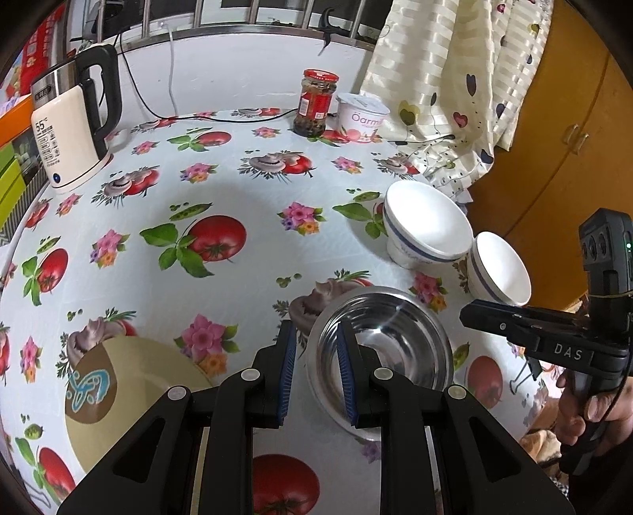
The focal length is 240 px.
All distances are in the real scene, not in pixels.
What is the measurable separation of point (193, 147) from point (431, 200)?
38.7cm

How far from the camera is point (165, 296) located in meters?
0.199

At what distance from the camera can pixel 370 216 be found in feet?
1.047

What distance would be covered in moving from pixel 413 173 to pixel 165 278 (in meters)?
0.445

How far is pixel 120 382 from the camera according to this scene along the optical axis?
126 mm

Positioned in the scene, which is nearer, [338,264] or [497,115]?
[338,264]

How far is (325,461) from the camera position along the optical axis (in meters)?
0.148

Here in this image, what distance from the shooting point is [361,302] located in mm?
197

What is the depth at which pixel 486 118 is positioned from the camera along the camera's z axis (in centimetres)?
39.6

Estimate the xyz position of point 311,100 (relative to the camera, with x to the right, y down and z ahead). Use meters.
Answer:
(-0.005, -0.299, 0.367)

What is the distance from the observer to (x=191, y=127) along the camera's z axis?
396 millimetres

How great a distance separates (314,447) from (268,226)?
230 mm

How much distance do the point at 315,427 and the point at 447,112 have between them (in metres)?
0.780

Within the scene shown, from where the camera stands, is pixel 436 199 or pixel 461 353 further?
pixel 436 199

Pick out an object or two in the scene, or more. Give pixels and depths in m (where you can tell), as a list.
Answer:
- curtain (443, 79): 0.463 m
- steel bowl (390, 341): 0.219 m
- kettle (69, 127)
- yogurt tub (362, 119): 0.412 m
- red-lidded jar (317, 103): 0.372 m

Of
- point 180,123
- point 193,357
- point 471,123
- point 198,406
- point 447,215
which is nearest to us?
point 198,406

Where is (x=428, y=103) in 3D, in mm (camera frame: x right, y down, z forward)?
(305, -437, 494)

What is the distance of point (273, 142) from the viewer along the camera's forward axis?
15.56 inches
